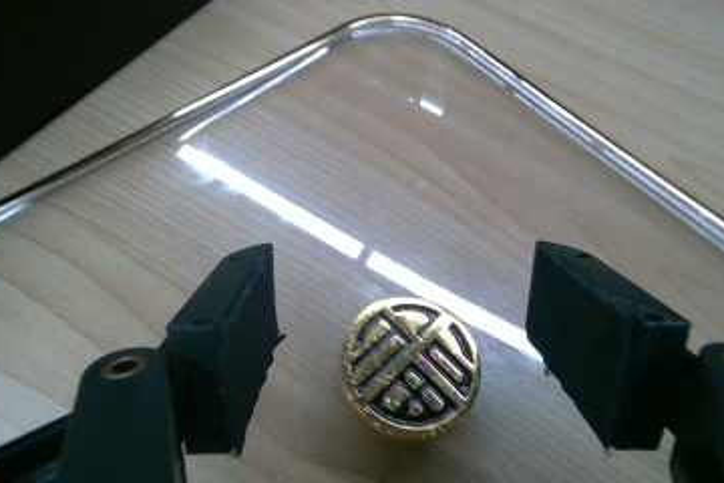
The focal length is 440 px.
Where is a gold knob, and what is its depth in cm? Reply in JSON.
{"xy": [411, 365], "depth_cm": 11.3}
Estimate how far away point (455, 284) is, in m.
0.144
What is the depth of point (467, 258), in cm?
14.9
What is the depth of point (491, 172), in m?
0.168
